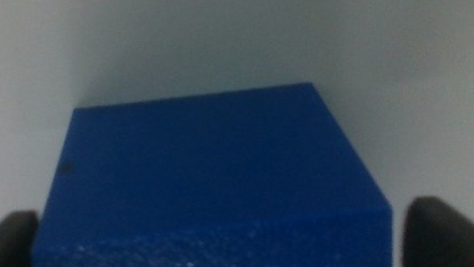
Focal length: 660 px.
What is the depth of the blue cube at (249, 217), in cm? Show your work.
Actual size ≈ 5.3 cm
Edges: (43, 219), (390, 217)
Size in the image = sqrt((390 - 43)^2 + (219 - 217)^2) = 347 px
Distance from the camera = focal length * actual size / size in the image = 660 * 5.3 / 347 = 10.1 cm
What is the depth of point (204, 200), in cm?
10.1
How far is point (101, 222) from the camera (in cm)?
9.7
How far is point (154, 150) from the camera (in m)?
0.12
